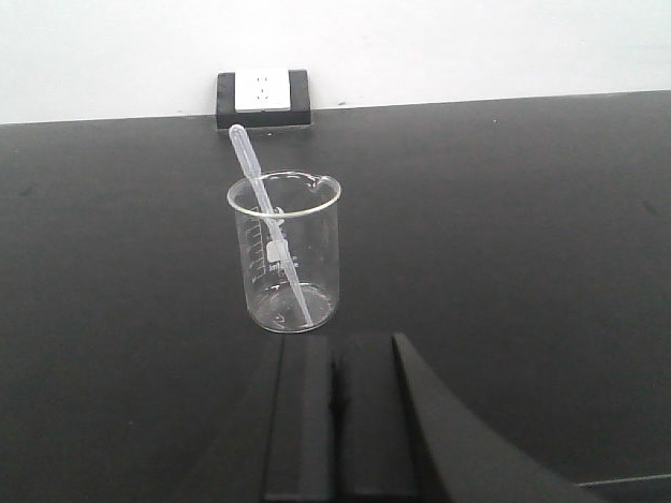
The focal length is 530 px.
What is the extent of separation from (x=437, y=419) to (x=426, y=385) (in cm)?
1.1

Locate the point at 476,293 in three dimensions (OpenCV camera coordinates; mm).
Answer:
(108, 32, 408)

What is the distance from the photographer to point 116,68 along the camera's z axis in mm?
852

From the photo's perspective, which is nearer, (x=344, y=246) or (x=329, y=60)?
(x=344, y=246)

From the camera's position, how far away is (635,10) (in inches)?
34.37

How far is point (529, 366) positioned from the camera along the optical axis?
13.27 inches

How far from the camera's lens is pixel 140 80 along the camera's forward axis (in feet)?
2.836

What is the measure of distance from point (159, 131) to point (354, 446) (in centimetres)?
81.2

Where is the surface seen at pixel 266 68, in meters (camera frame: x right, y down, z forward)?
(-0.114, -0.305, 0.871)

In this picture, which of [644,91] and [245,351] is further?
[644,91]

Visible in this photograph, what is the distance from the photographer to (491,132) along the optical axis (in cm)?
76.1

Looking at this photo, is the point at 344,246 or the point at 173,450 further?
the point at 344,246

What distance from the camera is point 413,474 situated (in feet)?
0.255

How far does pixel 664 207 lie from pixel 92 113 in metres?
0.834

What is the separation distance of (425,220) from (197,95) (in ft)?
1.763

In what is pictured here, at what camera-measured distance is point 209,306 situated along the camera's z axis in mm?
404

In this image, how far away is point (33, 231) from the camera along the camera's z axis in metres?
0.527
